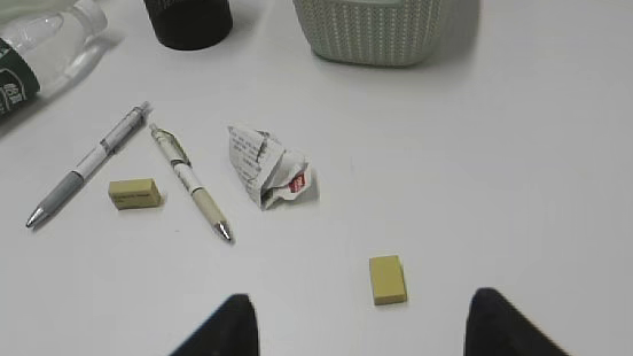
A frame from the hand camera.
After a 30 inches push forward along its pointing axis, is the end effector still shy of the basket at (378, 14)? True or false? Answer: false
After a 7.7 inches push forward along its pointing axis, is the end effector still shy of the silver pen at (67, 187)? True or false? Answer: true
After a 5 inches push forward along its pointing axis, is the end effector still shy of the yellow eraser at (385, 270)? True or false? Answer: true
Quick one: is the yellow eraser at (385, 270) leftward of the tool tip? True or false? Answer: false
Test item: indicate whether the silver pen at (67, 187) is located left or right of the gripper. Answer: Left, judging by the image.
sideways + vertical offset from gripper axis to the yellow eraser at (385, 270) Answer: The gripper should go 0.7 inches to the right and 4.6 inches down.
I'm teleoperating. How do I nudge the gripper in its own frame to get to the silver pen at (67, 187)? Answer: Using the gripper's own axes, the move from the fingertips to the silver pen at (67, 187) is 8.8 inches to the left, 3.4 inches down and 12.4 inches forward.
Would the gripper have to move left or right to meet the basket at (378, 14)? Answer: Right, as far as I can tell.
